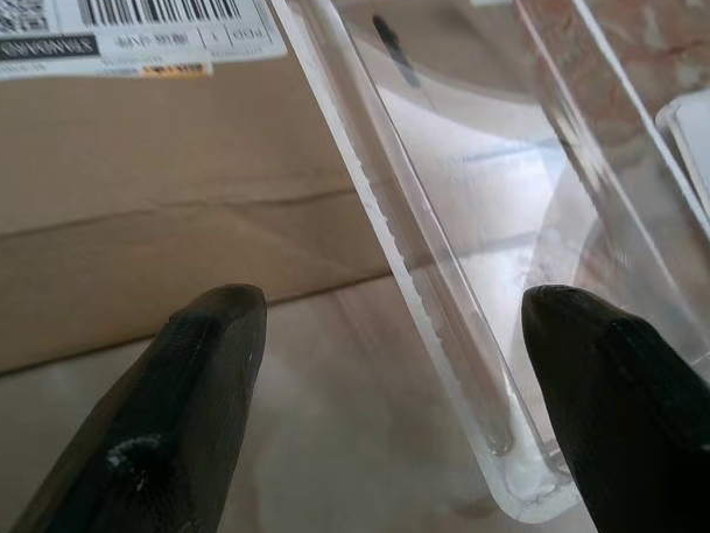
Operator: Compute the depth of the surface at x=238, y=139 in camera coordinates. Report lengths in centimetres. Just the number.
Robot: 15.3
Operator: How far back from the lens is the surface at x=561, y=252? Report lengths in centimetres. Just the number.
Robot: 17.4
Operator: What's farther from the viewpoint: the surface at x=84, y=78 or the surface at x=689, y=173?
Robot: surface at x=689, y=173
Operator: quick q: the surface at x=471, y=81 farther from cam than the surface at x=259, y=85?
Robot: Yes
